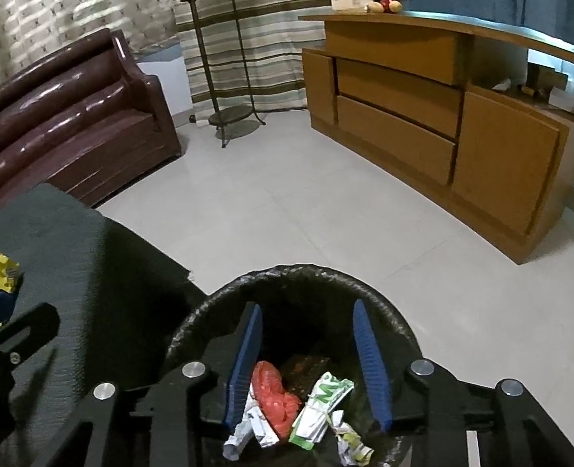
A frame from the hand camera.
Depth comparison between the green-and-white wrapper at pixel (322,404) and the spot at (237,133): which is farther?
1: the green-and-white wrapper at pixel (322,404)
2: the spot at (237,133)
2: the spot at (237,133)
If you measured from the camera, would the spot at (459,206) or the black lined trash bin at pixel (302,271) be closer?
1: the spot at (459,206)
2: the black lined trash bin at pixel (302,271)
2: the black lined trash bin at pixel (302,271)
Which sits in front relative to the camera, the red wrapper at pixel (274,399) or the spot at (120,351)?
1: the spot at (120,351)
2: the red wrapper at pixel (274,399)
1: the spot at (120,351)
Which would the camera see as farther away: the spot at (334,182) or the spot at (461,193)?
1: the spot at (334,182)
2: the spot at (461,193)
1: the spot at (334,182)
As seen in the photo, which lies farther from the camera: the spot at (180,82) or the spot at (314,246)?
1: the spot at (180,82)
2: the spot at (314,246)
1: the spot at (180,82)
